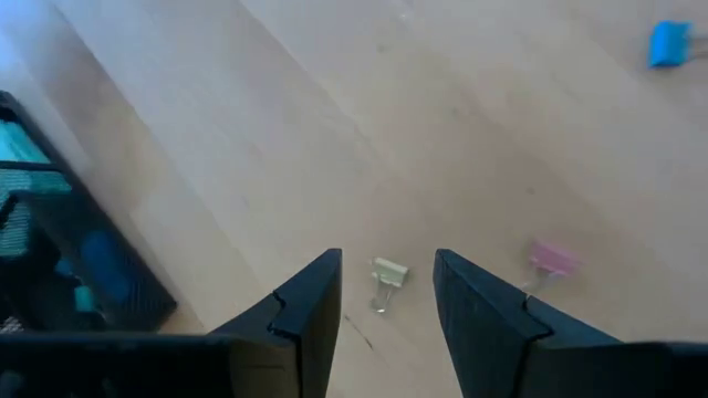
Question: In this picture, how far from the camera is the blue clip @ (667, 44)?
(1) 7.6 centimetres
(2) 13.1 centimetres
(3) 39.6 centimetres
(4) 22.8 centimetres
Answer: (2) 13.1 centimetres

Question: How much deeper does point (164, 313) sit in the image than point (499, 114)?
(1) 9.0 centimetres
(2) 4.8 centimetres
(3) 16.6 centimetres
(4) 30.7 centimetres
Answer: (2) 4.8 centimetres

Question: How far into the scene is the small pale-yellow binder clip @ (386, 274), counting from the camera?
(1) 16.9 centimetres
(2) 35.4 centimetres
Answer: (1) 16.9 centimetres

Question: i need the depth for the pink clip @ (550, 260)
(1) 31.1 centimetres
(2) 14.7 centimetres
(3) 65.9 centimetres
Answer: (2) 14.7 centimetres

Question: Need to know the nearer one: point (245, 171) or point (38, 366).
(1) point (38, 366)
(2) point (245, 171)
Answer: (1) point (38, 366)

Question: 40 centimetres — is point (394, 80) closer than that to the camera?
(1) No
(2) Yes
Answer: (2) Yes

